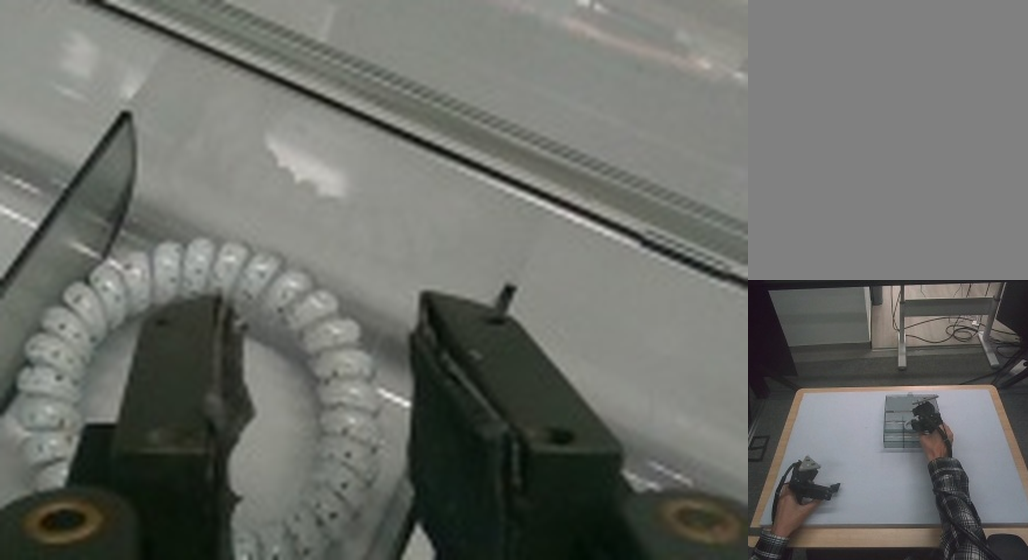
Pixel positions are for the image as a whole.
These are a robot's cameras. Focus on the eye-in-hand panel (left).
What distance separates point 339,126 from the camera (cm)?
Maybe 11.7cm.
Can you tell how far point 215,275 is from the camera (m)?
Looks like 0.127m.
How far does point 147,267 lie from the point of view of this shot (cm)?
That's 12.6cm.
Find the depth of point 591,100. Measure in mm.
Close to 180mm.
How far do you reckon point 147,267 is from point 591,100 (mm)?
I'd say 94mm.
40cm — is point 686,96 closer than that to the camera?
Yep.
